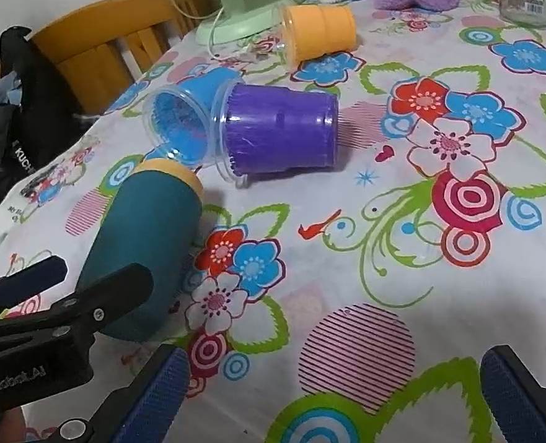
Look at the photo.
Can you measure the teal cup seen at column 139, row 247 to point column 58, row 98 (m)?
0.950 meters
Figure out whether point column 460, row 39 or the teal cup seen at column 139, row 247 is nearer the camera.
the teal cup seen at column 139, row 247
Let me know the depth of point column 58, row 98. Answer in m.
0.910 meters
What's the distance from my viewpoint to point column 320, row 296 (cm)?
20.9 centimeters
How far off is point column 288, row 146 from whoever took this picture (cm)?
24.8 centimeters
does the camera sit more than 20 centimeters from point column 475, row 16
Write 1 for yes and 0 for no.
1
